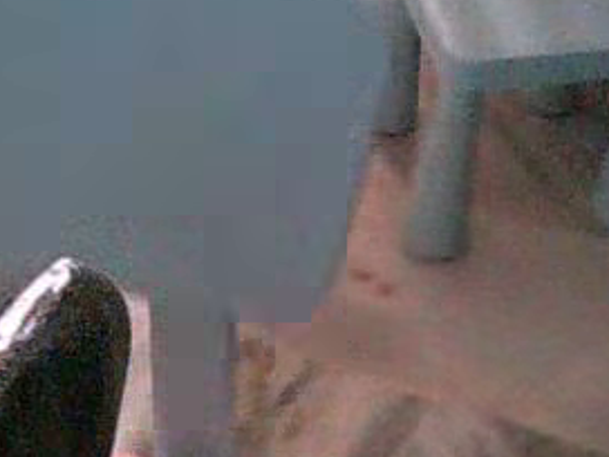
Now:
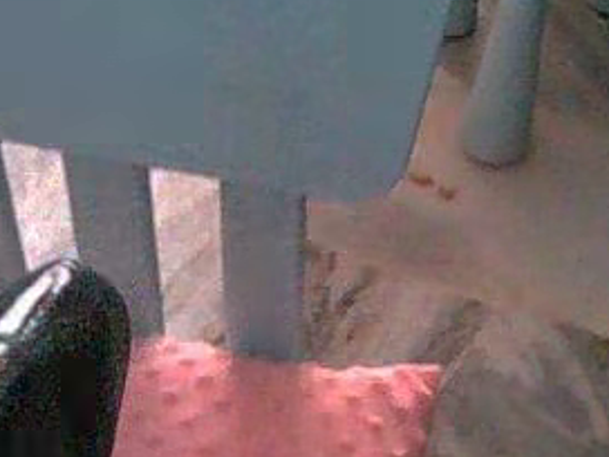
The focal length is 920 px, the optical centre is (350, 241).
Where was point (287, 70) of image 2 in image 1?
[217, 194]
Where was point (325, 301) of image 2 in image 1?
[261, 398]
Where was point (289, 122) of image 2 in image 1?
[219, 242]
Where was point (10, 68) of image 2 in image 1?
out of view
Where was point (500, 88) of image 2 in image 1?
[437, 186]
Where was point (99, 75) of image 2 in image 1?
[32, 194]
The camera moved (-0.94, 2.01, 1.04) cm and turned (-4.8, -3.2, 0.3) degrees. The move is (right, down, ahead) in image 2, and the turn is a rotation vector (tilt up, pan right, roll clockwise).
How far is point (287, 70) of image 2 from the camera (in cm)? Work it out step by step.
Same point in image 1: (217, 194)
Lens distortion: small
Without the rotation = (217, 194) rotated by (4.8, 3.2, -0.3) degrees = (268, 117)
Parallax in y = 117 - 70 = 47 px
Pixels from centre = 117 - 241 = -124 px
Depth = (focal length * move down - pixels from centre * move ahead) / parallax = (920 * 2.01 - (-124) * 1.04) / 47 = (1849.2 - (-128.96)) / 47 = 1978.16 / 47 = 42.1 cm
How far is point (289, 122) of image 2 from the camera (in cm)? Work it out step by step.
Same point in image 1: (219, 242)
Lens distortion: small
Without the rotation = (219, 242) rotated by (4.8, 3.2, -0.3) degrees = (271, 166)
Parallax in y = 166 - 122 = 44 px
Pixels from centre = 166 - 241 = -75 px
Depth = (focal length * move down - pixels from centre * move ahead) / parallax = (920 * 2.01 - (-75) * 1.04) / 44 = (1849.2 - (-78)) / 44 = 1927.2 / 44 = 43.8 cm
